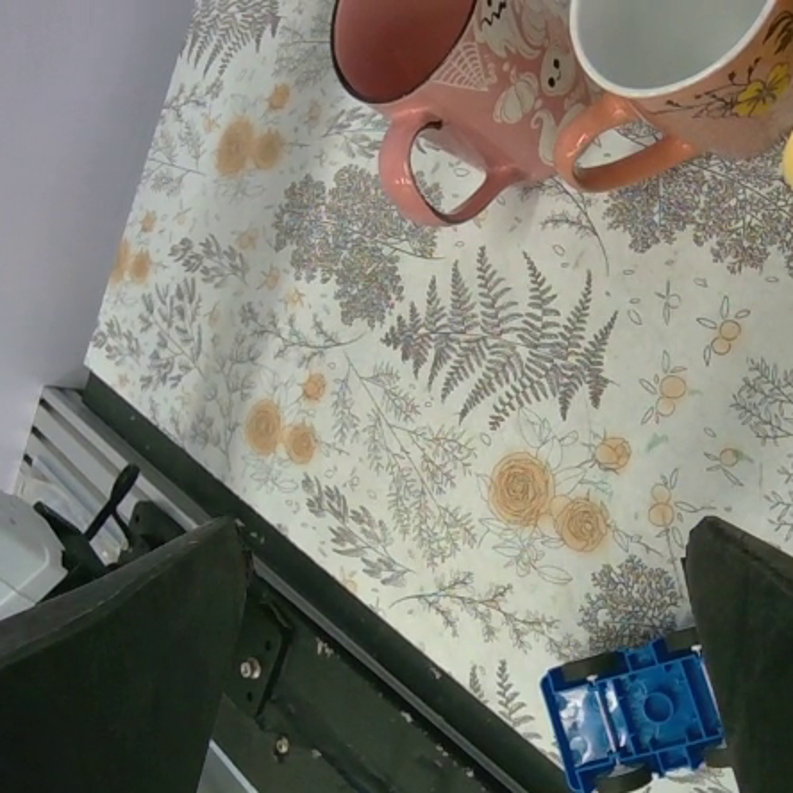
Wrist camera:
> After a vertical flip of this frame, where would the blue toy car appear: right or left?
right
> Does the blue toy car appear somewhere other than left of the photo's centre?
yes
